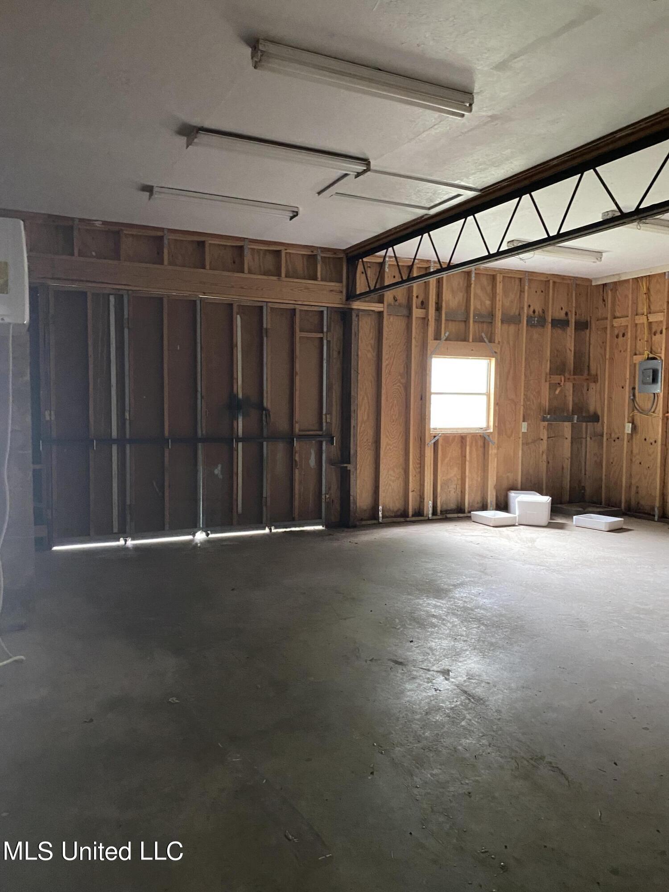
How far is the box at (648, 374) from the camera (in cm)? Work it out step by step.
Edge pixels: (649, 358), (649, 394)
Physical span ≈ 43.9 cm
Apparent span = 394 - 358 = 36 px
Focal length ≈ 670 px
Distance from the camera = focal length · physical span / apparent span = 670 · 43.9 / 36 = 817.0 cm
